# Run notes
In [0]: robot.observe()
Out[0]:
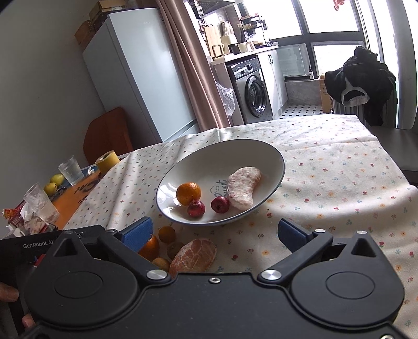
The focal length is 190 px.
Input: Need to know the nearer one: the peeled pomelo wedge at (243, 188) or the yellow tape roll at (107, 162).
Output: peeled pomelo wedge
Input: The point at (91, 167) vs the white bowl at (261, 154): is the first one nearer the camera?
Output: nope
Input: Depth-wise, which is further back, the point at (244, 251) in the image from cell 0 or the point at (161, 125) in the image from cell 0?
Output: point at (161, 125) in the image from cell 0
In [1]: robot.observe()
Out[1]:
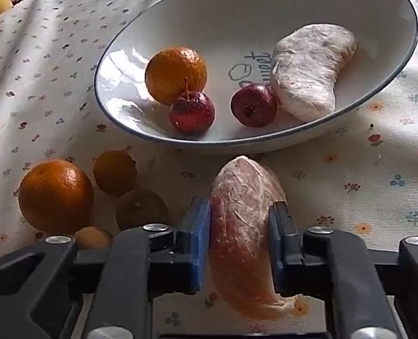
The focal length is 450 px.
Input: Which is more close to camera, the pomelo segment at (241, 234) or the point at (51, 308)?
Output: point at (51, 308)
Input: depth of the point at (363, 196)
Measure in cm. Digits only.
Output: 20.8
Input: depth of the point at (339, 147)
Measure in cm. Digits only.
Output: 23.2
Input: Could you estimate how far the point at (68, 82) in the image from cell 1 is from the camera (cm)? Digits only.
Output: 36.5
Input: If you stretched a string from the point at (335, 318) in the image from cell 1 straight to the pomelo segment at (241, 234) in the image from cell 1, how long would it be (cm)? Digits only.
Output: 6.0
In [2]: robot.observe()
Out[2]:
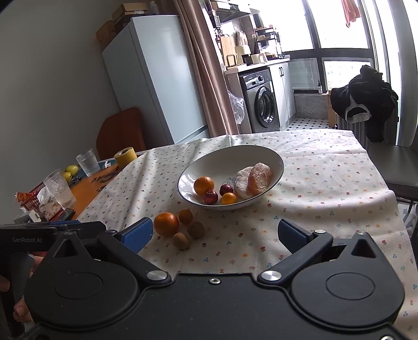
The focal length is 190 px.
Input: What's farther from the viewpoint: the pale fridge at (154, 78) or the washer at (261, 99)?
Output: washer
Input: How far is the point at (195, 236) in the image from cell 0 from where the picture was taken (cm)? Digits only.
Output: 25.8
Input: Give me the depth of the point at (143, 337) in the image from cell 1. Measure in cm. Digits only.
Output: 6.3
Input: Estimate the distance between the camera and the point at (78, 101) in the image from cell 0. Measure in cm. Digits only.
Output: 109.0
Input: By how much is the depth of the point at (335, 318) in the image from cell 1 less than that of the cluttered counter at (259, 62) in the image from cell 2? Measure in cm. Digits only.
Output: 173.3
